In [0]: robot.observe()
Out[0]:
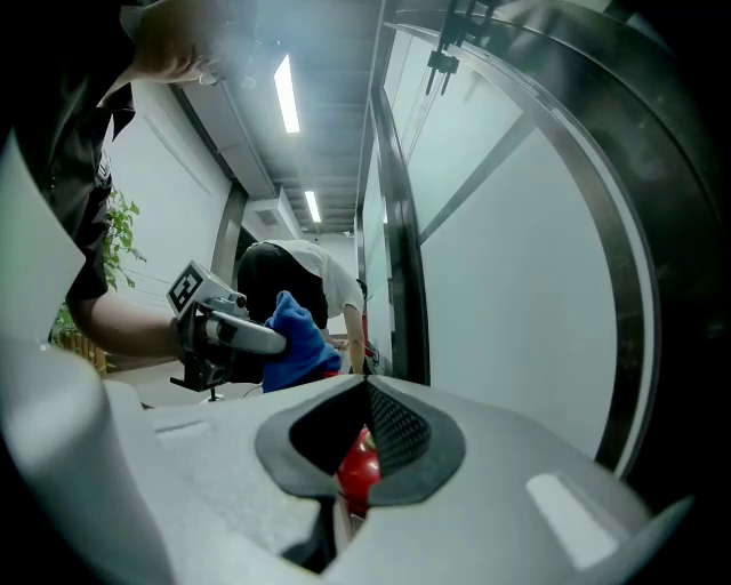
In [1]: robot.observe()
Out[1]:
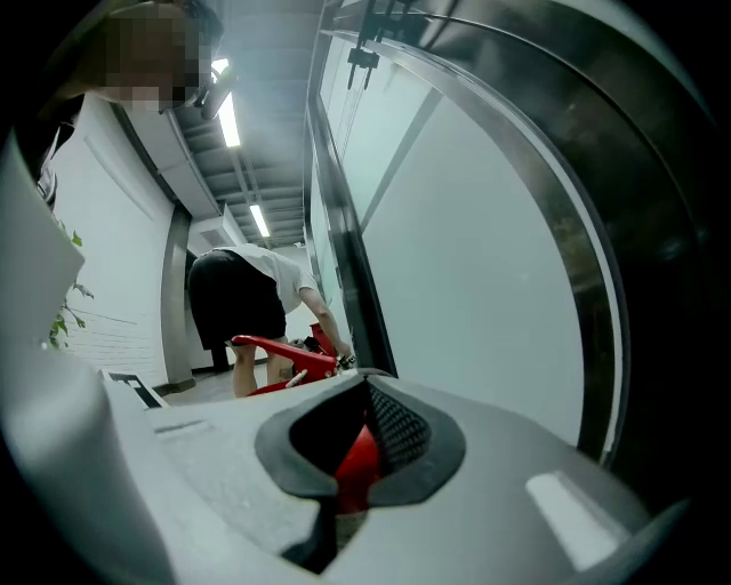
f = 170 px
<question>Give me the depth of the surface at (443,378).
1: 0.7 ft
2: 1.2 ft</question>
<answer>2: 1.2 ft</answer>
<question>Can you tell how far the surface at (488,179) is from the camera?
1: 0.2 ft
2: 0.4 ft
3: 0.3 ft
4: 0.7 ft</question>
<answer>4: 0.7 ft</answer>
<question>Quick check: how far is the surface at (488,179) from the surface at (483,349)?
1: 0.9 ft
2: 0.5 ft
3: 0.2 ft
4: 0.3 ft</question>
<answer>1: 0.9 ft</answer>
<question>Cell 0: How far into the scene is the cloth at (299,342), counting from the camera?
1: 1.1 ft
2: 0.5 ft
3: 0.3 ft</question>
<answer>2: 0.5 ft</answer>
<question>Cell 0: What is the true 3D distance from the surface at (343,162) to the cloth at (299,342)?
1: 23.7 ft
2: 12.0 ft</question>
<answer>2: 12.0 ft</answer>
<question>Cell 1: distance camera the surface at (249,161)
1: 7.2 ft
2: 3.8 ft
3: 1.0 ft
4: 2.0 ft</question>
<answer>1: 7.2 ft</answer>
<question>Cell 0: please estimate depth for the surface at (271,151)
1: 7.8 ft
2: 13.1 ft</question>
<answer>1: 7.8 ft</answer>
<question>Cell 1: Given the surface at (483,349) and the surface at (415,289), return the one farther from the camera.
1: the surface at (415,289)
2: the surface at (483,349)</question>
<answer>1: the surface at (415,289)</answer>
